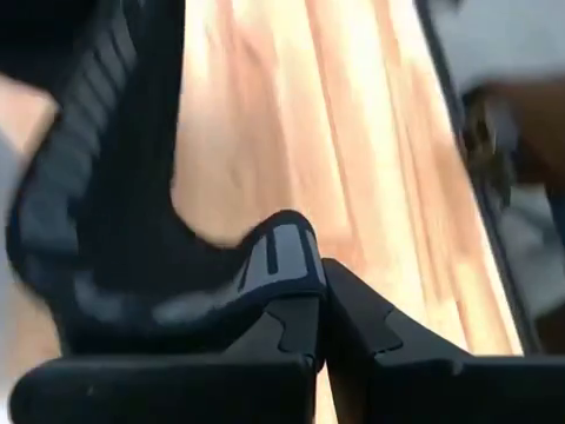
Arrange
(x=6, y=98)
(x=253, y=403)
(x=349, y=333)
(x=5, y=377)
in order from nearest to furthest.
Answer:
1. (x=253, y=403)
2. (x=349, y=333)
3. (x=5, y=377)
4. (x=6, y=98)

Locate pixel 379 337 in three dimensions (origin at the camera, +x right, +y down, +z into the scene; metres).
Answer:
(0.016, 0.021, 0.063)

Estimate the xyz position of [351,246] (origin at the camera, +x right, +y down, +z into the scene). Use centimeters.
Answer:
(7.0, 3.5, 38.6)

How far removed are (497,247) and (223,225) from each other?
28.6cm

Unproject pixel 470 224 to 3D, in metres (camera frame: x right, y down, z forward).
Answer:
(0.205, 0.014, 0.415)

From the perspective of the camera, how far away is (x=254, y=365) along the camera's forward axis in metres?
0.036

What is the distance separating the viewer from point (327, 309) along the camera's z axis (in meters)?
0.083

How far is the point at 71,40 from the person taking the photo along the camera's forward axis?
405mm

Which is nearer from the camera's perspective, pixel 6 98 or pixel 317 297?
pixel 317 297

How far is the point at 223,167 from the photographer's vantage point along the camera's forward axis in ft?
1.306

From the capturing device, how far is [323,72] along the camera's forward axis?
0.454 m

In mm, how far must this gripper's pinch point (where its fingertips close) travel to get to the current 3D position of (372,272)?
284

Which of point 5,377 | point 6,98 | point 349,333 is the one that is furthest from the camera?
point 6,98

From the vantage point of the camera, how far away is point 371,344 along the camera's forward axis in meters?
0.061

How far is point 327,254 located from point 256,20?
299 mm

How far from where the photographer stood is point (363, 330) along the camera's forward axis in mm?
66

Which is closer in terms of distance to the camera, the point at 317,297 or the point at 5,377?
the point at 317,297

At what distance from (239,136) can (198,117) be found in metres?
0.049

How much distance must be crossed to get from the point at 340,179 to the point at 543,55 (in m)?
1.553

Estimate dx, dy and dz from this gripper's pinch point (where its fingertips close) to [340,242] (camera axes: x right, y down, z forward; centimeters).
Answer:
(4.9, 1.0, 27.7)

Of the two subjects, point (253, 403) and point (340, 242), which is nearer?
point (253, 403)

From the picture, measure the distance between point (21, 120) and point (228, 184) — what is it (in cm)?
21.9

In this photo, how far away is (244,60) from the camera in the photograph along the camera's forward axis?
1.474 ft

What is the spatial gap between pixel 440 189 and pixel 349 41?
214mm

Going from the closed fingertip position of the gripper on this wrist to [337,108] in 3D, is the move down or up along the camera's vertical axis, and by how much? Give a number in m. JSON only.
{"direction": "up", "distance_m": 0.139}

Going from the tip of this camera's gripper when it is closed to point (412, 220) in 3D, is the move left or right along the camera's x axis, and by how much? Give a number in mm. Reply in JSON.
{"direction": "right", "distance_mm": 129}

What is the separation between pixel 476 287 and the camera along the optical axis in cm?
38.9
